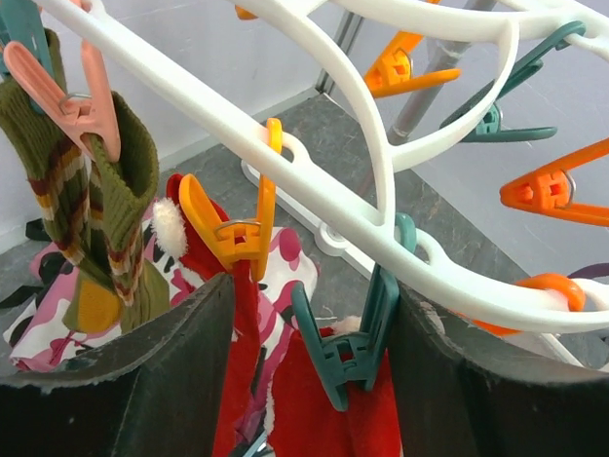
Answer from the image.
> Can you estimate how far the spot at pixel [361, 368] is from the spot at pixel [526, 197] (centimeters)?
~10.0 cm
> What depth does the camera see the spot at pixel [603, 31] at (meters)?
Around 0.141 m.
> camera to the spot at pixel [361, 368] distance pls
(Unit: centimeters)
The camera is 13.1 cm from the spot at pixel [361, 368].
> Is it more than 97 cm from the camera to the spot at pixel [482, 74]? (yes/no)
no
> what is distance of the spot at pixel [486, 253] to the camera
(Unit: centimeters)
Estimated at 74.8 cm.
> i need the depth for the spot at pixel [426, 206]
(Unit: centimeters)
Close to 76.8 cm.
